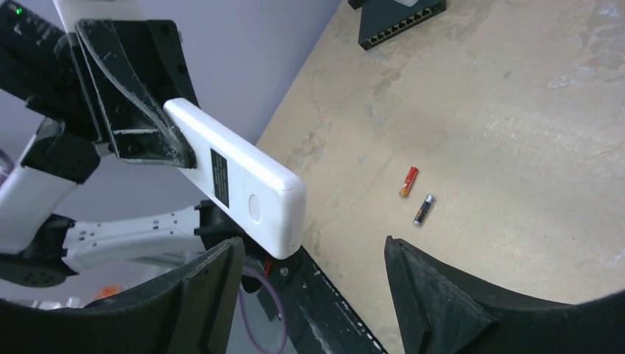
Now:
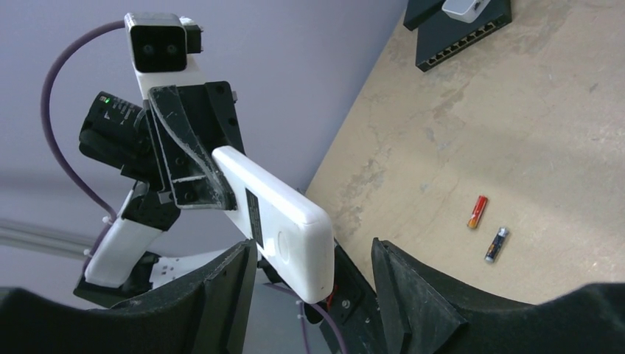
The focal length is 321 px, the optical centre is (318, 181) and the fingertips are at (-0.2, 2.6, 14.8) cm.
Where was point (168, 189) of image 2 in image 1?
[106, 139]
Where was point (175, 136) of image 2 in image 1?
[116, 83]
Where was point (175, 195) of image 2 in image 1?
[117, 148]
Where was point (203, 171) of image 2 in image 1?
[156, 125]
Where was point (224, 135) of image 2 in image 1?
[174, 84]
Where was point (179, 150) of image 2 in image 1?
[122, 98]
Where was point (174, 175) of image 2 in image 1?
[114, 125]
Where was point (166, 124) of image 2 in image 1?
[103, 67]
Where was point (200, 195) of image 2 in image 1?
[147, 149]
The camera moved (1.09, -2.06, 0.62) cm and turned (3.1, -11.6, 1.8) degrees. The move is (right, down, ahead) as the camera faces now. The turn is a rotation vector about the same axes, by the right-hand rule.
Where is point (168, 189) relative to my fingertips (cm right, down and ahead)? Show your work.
In image 1: (106, 139)
Lens distortion: small
Corrected for the turn = (106, 139) rotated by (-3.1, 11.6, -1.8) degrees = (189, 165)
Disparity in y = 165 - 189 = -24 px
Pixels from centre = 165 - 181 = -16 px
Depth = (focal length · move down - pixels from centre · move ahead) / disparity = (321 · (-2.06) - (-16) · 0.62) / (-24) = (-661.26 - (-9.92)) / (-24) = -651.34 / (-24) = 27.1 cm
Right of the camera = (x - centre x) · depth / focal length = (168 - 318) · 27.1 / 321 = -12.7 cm
Down from the camera = (y - centre y) · depth / focal length = (189 - 181) · 27.1 / 321 = 0.7 cm
Offset = (right, down, depth) - fingertips = (-12.7, 0.7, 27.1) - (-0.2, 2.6, 14.8) = (-12.5, -1.9, 12.3) cm
If I closed now, would that point be between the fingertips? no
